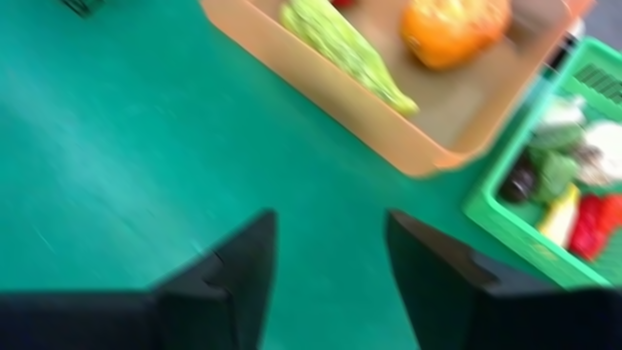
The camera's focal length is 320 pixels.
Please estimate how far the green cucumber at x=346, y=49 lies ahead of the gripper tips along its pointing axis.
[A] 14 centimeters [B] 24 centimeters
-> A
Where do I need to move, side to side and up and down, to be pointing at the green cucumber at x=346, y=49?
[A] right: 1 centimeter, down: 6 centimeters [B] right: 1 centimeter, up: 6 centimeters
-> B
